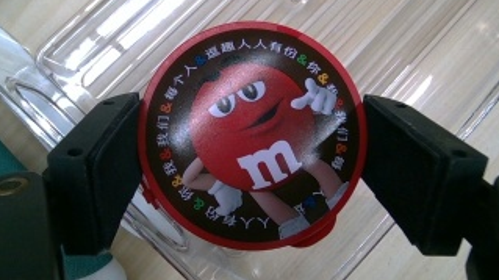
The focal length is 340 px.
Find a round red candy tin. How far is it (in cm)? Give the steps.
Location: (252, 122)
Edge pixels: (252, 22), (252, 249)
Span in the image = 249 - 22 = 227 px
Real span ≈ 5.7 cm
Depth = focal length * real span / span in the image = 340 * 5.7 / 227 = 8.5 cm
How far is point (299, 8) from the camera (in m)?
0.19
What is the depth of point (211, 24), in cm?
18.8
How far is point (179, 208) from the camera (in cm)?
8.3
